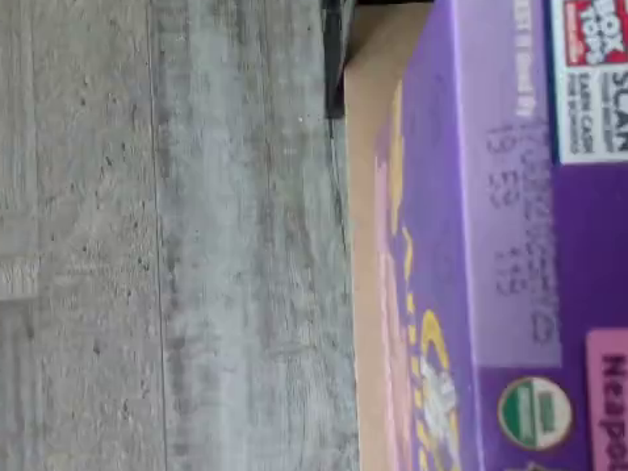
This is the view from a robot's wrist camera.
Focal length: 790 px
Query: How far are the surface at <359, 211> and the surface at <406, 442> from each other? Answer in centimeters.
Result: 13.1
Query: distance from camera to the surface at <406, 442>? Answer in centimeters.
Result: 19.8
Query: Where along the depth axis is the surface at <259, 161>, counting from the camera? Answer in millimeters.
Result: 386
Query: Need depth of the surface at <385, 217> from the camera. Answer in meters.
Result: 0.235
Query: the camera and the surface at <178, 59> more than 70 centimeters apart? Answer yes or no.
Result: No
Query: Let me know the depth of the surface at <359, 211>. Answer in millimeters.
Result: 314
